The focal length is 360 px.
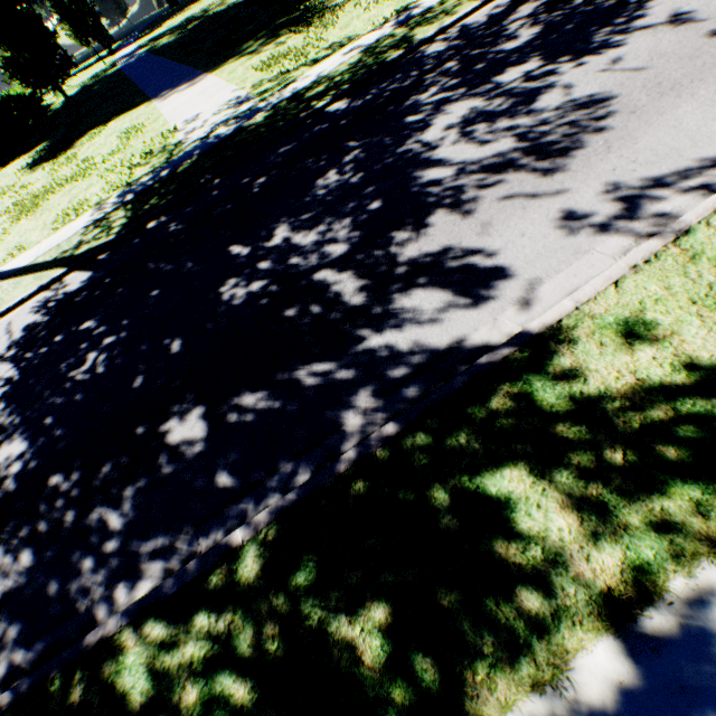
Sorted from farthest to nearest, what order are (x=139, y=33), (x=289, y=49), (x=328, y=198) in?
(x=139, y=33) > (x=289, y=49) > (x=328, y=198)

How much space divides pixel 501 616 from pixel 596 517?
3.21ft

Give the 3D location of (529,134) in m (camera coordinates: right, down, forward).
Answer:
(2.73, -3.54, 5.68)

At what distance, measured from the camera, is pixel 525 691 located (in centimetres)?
223

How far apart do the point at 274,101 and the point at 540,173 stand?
9.54m

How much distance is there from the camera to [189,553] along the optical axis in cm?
366

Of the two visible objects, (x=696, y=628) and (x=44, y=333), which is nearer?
(x=696, y=628)

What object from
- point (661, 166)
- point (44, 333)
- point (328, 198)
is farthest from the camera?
point (44, 333)

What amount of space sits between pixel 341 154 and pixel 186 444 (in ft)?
21.2

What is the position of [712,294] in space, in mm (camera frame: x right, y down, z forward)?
(3170, -566, 3205)

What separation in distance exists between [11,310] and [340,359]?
975 cm

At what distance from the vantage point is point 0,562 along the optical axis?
14.6 feet

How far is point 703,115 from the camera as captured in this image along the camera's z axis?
4641 mm

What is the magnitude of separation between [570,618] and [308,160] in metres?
8.71

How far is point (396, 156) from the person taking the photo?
22.2 ft

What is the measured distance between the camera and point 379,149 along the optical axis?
7133 mm

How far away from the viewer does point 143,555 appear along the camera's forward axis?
3.83 meters

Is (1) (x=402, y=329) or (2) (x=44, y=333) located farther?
(2) (x=44, y=333)

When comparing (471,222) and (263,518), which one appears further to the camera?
(471,222)

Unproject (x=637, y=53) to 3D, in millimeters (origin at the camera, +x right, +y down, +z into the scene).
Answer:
(4629, -5056, 5938)

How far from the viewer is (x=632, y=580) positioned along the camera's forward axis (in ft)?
7.70

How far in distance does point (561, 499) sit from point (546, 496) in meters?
0.10

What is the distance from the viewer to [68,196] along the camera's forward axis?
44.5 ft
